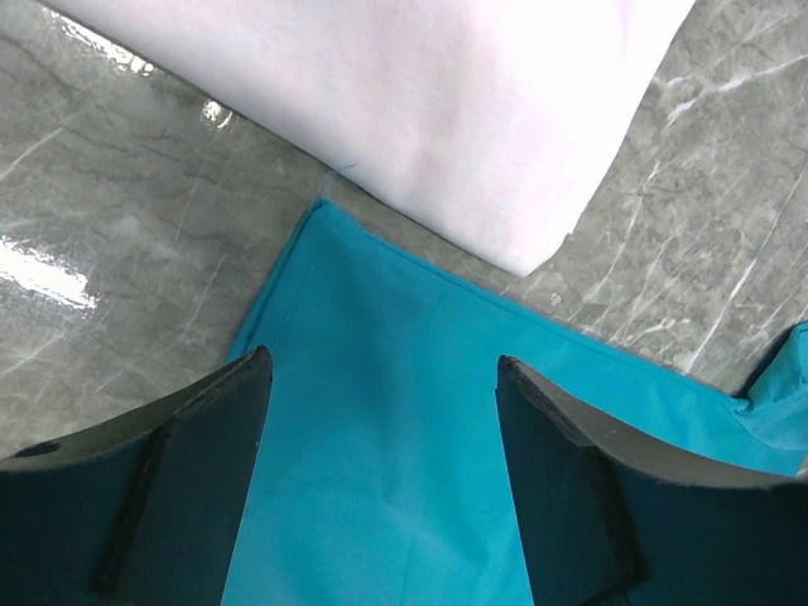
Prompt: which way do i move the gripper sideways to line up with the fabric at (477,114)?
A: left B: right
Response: B

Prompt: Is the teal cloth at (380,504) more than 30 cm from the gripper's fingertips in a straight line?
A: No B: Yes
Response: A

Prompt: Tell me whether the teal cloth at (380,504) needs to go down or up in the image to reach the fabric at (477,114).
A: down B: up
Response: B

